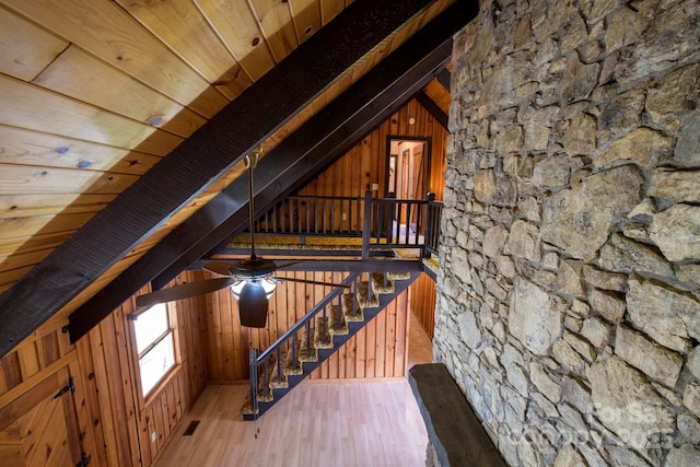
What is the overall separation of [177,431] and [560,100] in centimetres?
604

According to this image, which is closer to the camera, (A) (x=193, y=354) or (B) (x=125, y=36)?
(B) (x=125, y=36)

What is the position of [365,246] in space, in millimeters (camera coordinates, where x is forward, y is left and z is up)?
(4086, -215, -178)

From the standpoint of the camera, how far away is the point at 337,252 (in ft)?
15.7

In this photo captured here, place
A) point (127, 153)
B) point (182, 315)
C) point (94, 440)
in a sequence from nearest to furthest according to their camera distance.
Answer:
point (127, 153) → point (94, 440) → point (182, 315)

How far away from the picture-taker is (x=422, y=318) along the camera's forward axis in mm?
8258

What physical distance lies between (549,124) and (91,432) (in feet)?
15.2

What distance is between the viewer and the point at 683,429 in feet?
2.72

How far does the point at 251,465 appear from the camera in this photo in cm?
410

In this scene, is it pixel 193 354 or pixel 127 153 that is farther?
pixel 193 354

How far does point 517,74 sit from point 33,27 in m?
1.81

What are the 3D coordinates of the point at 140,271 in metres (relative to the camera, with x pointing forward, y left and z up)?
(2.91, 2.02, -0.37)

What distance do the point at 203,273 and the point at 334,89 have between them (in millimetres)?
4471

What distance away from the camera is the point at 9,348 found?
1.62 metres

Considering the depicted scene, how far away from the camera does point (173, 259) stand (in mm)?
2924

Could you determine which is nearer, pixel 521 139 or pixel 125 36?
pixel 125 36

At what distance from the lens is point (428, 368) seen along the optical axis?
7.86 ft

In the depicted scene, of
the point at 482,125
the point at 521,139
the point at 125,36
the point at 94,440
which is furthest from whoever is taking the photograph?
the point at 94,440

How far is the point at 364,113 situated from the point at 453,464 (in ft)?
11.1

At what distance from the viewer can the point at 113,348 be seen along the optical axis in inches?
134

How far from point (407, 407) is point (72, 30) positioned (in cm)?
597

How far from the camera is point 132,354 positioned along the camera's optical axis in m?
3.73

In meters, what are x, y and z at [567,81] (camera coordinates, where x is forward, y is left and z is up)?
(1.23, -0.88, 0.62)
